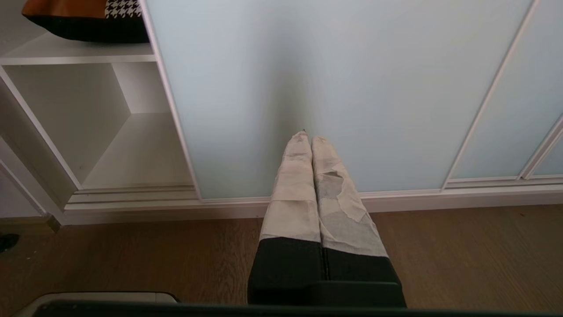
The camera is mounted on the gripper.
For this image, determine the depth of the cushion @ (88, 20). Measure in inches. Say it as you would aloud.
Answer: twenty-six inches
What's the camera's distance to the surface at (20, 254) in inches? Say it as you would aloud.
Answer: thirty-four inches
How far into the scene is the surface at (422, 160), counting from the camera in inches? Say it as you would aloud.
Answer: thirty-two inches
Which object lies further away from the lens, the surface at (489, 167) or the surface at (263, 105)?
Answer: the surface at (489, 167)
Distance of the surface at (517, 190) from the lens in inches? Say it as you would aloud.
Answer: thirty-five inches
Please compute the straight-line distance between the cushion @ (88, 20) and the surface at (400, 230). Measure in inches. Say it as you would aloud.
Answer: thirty-nine inches
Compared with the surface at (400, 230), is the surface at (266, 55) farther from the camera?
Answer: no
